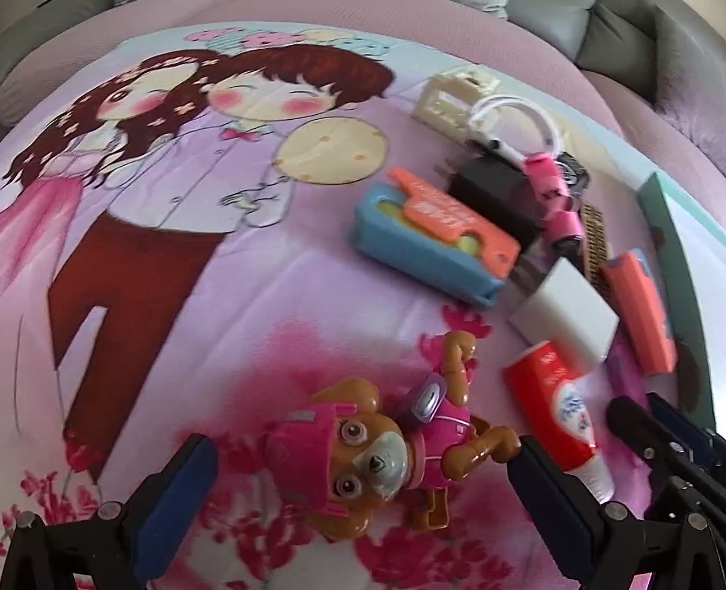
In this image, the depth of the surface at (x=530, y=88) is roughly 0.30 metres.
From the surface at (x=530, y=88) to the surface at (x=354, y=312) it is 0.35 metres.
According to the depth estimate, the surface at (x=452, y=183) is 0.16 metres from the camera.
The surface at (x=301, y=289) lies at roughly 0.14 metres from the camera.
